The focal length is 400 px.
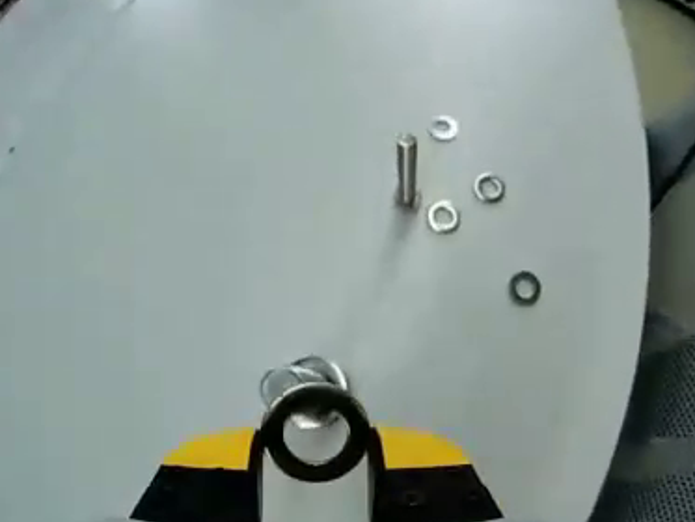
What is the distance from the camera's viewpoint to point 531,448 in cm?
17.3

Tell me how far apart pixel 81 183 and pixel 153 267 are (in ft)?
0.407

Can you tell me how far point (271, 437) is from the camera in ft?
0.388

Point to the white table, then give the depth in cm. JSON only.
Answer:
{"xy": [153, 174], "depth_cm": 26.0}

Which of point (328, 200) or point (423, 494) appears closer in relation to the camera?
point (423, 494)

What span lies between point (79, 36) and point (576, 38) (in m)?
0.576

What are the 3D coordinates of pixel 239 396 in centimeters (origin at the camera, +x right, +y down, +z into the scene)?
(-5.8, 7.4, 20.0)

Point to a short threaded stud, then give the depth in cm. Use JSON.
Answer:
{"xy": [407, 168], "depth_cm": 18.6}

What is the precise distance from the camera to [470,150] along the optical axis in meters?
0.233

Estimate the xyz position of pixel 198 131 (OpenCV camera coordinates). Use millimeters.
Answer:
(-109, -97, 267)

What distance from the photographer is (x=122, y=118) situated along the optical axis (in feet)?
0.948

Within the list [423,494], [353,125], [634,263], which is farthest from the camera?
[353,125]

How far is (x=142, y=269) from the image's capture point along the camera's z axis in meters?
0.234

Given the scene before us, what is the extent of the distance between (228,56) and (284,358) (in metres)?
0.252

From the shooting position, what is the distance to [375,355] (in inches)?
7.88

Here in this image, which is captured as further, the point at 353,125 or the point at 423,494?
the point at 353,125

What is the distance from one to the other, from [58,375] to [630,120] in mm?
458

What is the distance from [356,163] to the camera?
9.43 inches

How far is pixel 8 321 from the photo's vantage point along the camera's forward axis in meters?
0.236
